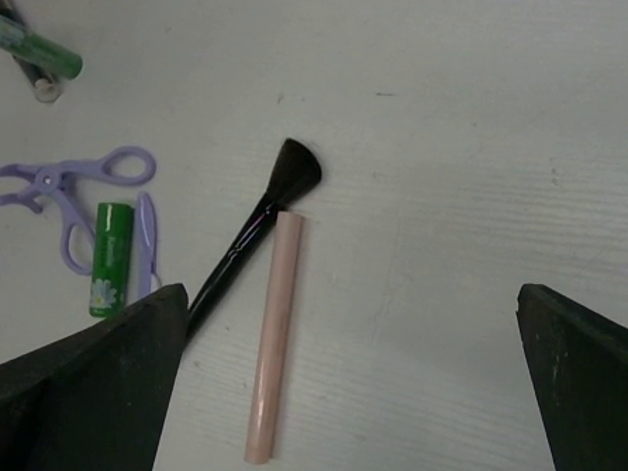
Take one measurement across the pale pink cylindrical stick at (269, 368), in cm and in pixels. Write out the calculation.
Physical span ≈ 12.7 cm
Edges: (257, 462), (290, 213)
Apparent span = √((290 - 257)² + (462 - 213)²) = 251 px
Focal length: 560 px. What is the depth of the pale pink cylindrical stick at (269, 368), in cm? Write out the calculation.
Depth = focal length × physical span / apparent span = 560 × 12.7 / 251 = 28.3 cm
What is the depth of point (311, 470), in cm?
27.5
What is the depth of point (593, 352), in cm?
10.1
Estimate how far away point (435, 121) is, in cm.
28.2
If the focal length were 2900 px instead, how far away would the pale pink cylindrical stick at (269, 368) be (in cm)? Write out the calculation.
Depth = focal length × physical span / apparent span = 2900 × 12.7 / 251 = 146.7 cm
